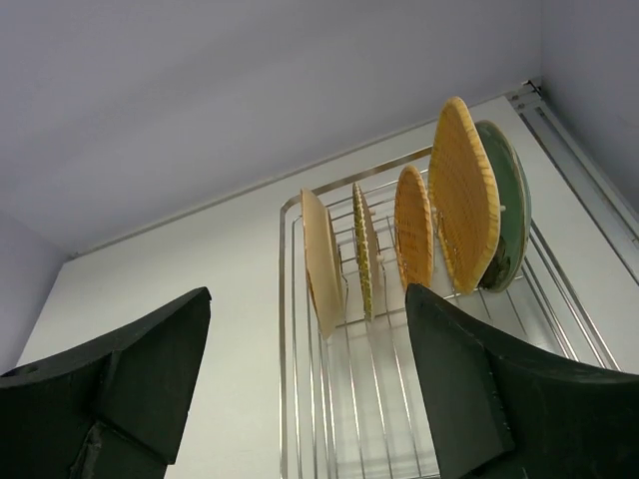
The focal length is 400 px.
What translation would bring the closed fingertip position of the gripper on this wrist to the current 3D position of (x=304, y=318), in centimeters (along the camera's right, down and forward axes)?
(-2.1, 9.6, 44.4)

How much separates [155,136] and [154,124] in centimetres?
2.8

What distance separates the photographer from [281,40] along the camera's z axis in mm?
656

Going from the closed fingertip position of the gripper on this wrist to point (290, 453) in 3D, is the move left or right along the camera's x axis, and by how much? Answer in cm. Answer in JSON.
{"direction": "left", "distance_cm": 3.3}

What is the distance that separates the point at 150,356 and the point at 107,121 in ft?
2.65

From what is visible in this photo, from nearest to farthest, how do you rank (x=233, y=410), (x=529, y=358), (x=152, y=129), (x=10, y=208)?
(x=529, y=358) → (x=233, y=410) → (x=152, y=129) → (x=10, y=208)

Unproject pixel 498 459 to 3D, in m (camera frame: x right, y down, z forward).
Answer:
(0.033, 0.040, 0.072)

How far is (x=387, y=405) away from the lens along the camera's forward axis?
468mm

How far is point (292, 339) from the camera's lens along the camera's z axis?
0.58 meters

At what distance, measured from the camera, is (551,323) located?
449 mm

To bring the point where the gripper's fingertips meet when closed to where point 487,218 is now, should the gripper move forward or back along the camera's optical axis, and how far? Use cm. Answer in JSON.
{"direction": "forward", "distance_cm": 19.9}

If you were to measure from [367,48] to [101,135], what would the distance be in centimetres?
54.6

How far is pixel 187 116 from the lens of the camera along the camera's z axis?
0.76 m

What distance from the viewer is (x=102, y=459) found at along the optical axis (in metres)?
0.08

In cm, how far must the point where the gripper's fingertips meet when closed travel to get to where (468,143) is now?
28.6

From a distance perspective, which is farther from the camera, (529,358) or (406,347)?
(406,347)

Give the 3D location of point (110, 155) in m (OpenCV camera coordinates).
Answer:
(-0.444, -0.184, 0.824)

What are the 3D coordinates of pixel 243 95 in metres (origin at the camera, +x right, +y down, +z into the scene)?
(-0.145, -0.273, 0.730)

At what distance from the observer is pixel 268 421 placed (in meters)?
0.52

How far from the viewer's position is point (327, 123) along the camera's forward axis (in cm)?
77.7

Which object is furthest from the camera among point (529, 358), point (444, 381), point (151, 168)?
point (151, 168)

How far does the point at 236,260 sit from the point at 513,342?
0.68 m

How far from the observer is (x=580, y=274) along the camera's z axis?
47.2cm

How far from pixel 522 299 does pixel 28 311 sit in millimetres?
1015

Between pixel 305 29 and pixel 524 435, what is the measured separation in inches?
27.43

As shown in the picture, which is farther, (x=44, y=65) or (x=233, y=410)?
(x=44, y=65)

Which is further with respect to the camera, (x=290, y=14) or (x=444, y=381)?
(x=290, y=14)
